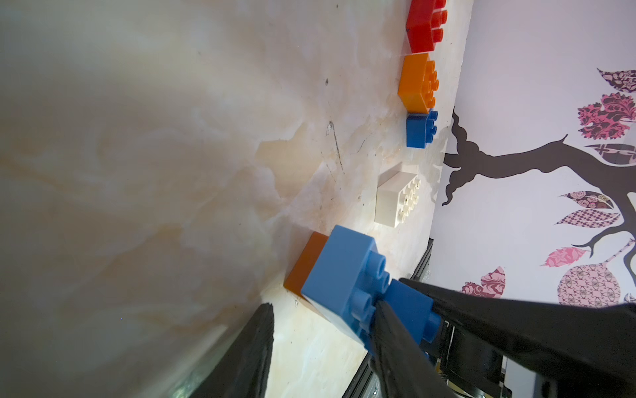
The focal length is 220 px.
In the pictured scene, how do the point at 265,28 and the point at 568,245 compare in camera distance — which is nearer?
the point at 265,28

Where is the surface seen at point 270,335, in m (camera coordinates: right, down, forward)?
(-0.021, 0.056, 0.092)

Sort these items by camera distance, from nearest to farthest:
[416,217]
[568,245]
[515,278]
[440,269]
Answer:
[416,217]
[568,245]
[515,278]
[440,269]

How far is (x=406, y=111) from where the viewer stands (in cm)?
22.5

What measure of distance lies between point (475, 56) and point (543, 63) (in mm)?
130

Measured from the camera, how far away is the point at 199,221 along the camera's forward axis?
2.72 inches

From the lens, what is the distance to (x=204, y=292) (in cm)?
7.5

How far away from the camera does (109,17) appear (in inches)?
1.78

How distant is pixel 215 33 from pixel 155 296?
0.071 metres

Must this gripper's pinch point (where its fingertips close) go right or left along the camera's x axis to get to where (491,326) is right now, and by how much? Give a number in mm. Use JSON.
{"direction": "right", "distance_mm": 70}

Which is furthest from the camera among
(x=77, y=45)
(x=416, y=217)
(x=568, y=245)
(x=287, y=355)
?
(x=568, y=245)

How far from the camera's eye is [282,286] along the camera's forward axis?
0.358ft

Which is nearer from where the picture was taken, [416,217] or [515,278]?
[416,217]

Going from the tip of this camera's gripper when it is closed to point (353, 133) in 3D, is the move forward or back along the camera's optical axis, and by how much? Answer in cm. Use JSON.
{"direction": "forward", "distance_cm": 4.6}

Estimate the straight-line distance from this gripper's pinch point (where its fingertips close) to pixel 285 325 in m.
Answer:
0.033

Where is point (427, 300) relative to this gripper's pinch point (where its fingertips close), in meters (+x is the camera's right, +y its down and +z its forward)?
(0.049, -0.004, 0.006)

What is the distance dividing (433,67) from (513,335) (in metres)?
0.191

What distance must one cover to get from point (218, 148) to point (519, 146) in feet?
2.224

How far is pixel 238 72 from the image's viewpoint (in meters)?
0.070

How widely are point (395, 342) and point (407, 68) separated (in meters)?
0.195

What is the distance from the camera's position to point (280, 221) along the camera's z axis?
0.100m

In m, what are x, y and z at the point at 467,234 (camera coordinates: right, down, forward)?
(0.394, 0.110, 0.595)

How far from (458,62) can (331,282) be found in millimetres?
555

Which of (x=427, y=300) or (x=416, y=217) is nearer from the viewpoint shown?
(x=427, y=300)

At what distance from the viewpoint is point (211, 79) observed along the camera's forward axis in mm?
64

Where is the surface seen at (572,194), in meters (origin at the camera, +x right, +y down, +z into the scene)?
(0.546, 0.007, 0.480)

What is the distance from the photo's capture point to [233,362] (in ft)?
0.208
